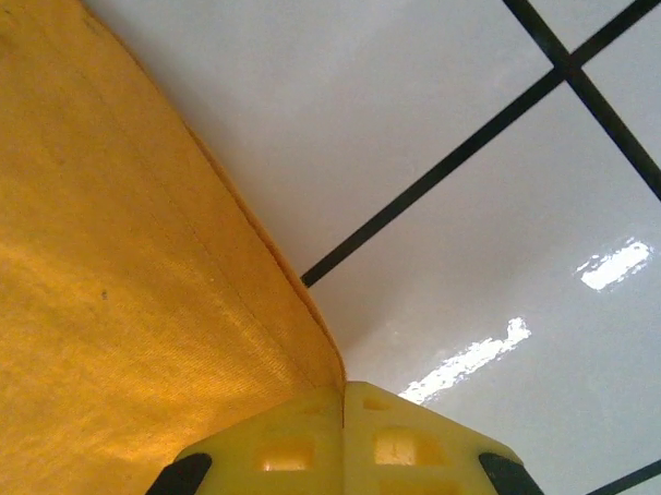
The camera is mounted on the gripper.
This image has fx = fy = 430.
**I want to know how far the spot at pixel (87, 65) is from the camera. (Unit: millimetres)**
105 millimetres

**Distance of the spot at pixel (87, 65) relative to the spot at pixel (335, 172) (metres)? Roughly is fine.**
0.07 metres

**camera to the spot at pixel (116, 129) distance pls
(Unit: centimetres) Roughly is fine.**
11 centimetres

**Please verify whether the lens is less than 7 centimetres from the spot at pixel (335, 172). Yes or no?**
No

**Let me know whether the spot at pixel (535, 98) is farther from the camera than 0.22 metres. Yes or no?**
No

